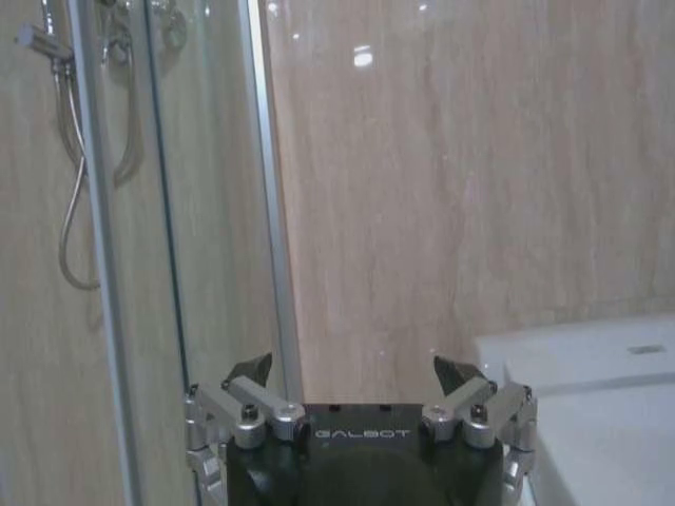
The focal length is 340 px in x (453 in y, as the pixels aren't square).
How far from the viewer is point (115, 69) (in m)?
0.631

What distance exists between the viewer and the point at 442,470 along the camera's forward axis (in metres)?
0.106

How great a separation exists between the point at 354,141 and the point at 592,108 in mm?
424

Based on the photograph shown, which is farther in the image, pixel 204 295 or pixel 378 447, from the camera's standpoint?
pixel 204 295

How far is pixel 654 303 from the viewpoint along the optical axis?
58.0 centimetres

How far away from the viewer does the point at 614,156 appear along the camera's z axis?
1.923 feet

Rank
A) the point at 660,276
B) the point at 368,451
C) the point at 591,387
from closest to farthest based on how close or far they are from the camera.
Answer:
the point at 368,451
the point at 591,387
the point at 660,276

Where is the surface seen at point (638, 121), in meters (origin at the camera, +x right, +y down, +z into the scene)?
(0.514, -0.179, 0.578)

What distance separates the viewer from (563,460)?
0.343m

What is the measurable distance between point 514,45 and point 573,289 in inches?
13.79

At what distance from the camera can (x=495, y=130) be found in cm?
61.9

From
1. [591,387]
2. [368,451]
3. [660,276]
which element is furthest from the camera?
[660,276]

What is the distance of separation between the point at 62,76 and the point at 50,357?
427 mm

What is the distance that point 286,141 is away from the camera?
0.674 meters

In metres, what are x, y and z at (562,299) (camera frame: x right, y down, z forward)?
(0.399, 0.056, 0.607)

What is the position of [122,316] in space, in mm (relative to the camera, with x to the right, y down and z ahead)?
(-197, 39, 300)

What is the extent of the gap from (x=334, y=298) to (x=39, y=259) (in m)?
0.612

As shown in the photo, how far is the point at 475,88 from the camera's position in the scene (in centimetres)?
62.5

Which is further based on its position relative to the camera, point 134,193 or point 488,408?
point 134,193

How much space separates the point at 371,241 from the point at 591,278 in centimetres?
39.6

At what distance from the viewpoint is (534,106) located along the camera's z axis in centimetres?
60.5

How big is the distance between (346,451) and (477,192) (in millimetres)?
589

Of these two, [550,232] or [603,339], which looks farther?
[550,232]
